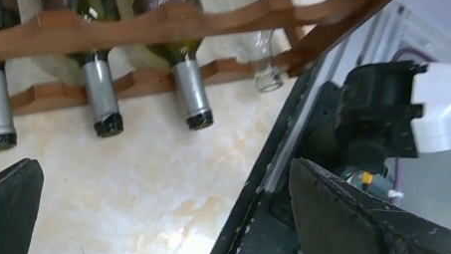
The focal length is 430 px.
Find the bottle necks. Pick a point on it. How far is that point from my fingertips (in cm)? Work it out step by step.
Where the fingertips would meet: at (164, 170), depth ≈ 14.9 cm
Bottle necks: at (99, 97), depth ≈ 40.5 cm
Forward = object depth − fingertip depth = 40.5 − 14.9 = 25.6 cm
Right of the fingertips ≈ -6.2 cm
Down from the fingertips ≈ -3.6 cm
Distance = √(forward² + right² + down²) = √(25.6² + (-6.2)² + (-3.6)²) = 26.6 cm
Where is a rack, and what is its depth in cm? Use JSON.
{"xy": [64, 30], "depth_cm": 30.0}
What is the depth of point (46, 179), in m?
0.404
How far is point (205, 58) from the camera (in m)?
0.506
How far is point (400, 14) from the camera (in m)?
0.640
